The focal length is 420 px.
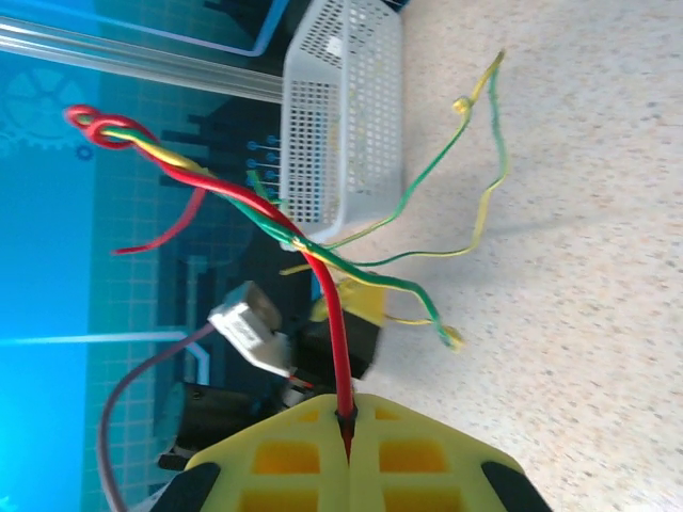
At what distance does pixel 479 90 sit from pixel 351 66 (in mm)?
156

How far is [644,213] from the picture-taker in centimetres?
27.4

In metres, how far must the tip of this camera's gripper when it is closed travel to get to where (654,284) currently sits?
0.27

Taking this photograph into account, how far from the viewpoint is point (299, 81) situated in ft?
2.37

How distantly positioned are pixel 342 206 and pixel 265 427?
1.335 ft

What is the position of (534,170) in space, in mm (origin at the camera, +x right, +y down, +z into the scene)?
(164, -78, 357)

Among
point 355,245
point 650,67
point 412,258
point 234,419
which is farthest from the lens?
point 355,245

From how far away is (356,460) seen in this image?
0.06m

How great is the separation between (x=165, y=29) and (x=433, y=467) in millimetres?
802

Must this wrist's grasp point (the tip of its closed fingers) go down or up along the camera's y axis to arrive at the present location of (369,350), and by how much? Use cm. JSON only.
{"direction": "down", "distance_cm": 3.7}

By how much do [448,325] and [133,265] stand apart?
22.97 inches

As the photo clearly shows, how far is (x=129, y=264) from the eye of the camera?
0.75 metres

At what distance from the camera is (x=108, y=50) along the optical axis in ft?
2.36

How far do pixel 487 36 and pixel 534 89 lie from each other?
0.316 ft

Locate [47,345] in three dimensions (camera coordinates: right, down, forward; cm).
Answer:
(-49.9, 14.3, 69.8)

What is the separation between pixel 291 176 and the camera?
0.71m

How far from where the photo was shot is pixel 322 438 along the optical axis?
0.232 feet

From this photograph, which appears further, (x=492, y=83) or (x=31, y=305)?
(x=31, y=305)

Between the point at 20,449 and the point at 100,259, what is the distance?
0.33 m

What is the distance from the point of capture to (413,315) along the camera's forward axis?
518 millimetres

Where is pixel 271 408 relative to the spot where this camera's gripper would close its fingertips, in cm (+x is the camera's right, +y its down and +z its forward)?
(-6.4, 9.5, 27.2)

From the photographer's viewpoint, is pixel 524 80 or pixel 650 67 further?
pixel 524 80

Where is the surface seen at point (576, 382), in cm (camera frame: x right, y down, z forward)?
(17.6, 9.2, 31.2)

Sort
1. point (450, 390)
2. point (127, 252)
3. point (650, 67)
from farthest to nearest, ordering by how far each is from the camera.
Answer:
point (127, 252) > point (450, 390) > point (650, 67)

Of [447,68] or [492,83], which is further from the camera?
[447,68]

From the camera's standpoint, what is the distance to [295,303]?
874 mm

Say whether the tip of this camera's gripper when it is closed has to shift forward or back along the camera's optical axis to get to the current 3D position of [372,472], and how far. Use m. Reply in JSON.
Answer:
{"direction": "back", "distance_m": 0.032}
